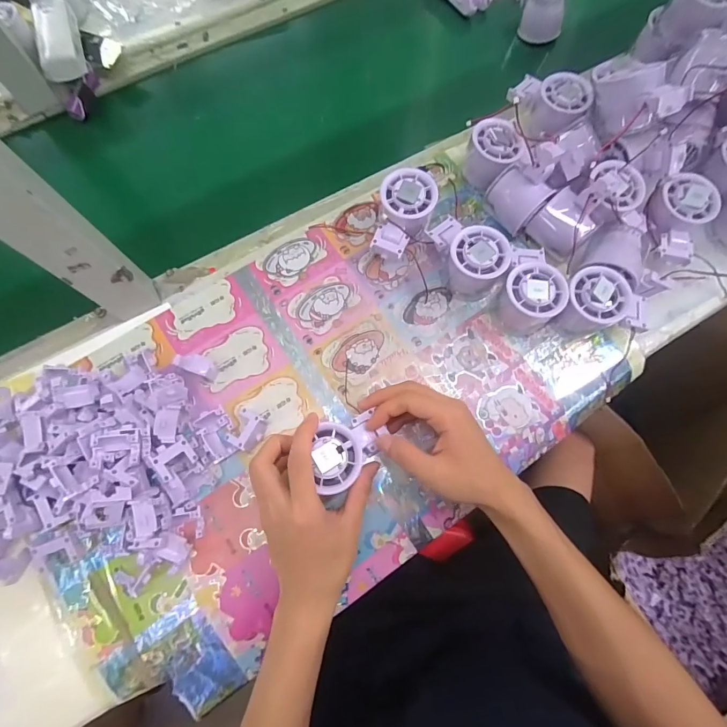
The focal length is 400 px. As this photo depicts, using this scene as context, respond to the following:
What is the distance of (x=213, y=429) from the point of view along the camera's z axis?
0.377m

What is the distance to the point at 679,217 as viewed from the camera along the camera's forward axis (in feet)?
1.345

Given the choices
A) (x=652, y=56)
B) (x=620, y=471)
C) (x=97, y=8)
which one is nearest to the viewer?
(x=652, y=56)

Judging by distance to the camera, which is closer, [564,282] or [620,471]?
[564,282]

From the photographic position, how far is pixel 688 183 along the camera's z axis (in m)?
0.410

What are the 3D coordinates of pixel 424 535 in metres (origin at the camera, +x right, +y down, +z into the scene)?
(0.059, 0.165, 0.379)

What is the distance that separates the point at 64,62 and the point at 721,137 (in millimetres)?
779

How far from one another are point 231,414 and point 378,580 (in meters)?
0.211

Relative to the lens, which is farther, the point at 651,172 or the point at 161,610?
the point at 651,172

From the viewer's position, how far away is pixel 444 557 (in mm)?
551

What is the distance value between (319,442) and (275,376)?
0.331 ft

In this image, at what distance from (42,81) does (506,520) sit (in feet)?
2.369

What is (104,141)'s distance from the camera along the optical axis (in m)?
0.567

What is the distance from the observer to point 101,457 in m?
0.330

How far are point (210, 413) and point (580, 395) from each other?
0.372 m

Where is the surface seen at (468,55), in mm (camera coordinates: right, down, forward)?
(164, -483, 620)

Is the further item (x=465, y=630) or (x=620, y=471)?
(x=620, y=471)

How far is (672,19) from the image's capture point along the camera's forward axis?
0.443 meters

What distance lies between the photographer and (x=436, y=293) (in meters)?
0.433

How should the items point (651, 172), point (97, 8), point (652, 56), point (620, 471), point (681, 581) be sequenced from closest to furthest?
1. point (651, 172)
2. point (652, 56)
3. point (97, 8)
4. point (620, 471)
5. point (681, 581)

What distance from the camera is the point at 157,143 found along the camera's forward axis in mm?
610

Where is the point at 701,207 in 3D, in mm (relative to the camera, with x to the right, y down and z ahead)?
(347, -160, 406)

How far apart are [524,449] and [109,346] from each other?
43.4 centimetres
